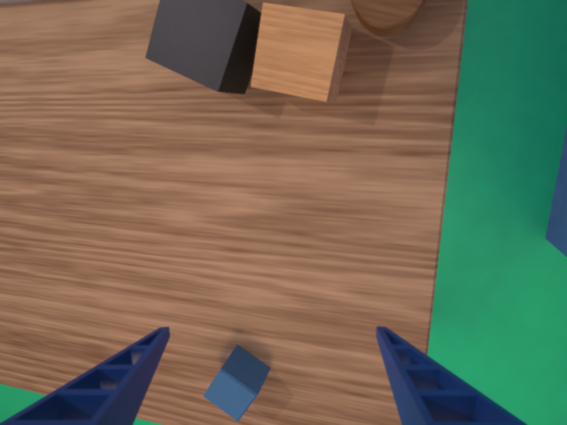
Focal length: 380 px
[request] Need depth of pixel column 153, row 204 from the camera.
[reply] Around 32.1 centimetres.
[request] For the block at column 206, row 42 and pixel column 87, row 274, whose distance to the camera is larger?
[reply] Looks like pixel column 87, row 274.
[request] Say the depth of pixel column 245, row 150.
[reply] I'd estimate 28.6 centimetres.
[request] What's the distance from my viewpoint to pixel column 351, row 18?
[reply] Maybe 24.3 centimetres.
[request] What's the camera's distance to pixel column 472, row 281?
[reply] Pixel column 472, row 281 sits about 105.1 centimetres away.
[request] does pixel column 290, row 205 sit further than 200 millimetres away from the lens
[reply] Yes.
